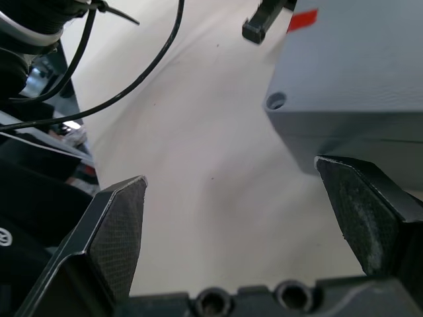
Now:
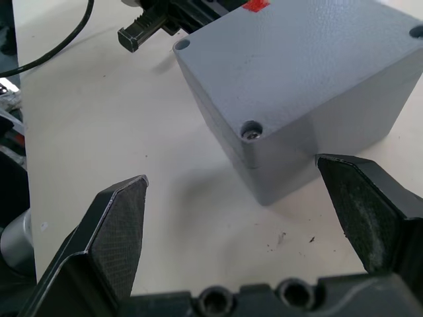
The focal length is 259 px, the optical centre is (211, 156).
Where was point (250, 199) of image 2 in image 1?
hidden
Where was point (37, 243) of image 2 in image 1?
hidden
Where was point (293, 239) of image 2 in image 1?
hidden
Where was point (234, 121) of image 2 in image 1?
moved
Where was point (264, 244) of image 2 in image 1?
hidden
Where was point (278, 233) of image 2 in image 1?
hidden
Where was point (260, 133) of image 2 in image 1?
moved
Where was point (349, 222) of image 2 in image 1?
on the gripper
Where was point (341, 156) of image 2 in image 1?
on the gripper
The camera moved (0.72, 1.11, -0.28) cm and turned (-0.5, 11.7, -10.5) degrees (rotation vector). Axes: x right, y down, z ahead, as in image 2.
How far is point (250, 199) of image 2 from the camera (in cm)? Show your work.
Same point in image 1: hidden, so can't triangulate
Estimated depth ≈ 12.4 cm
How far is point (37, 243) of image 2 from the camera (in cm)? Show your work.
Same point in image 1: hidden, so can't triangulate
Estimated depth ≈ 13.9 cm
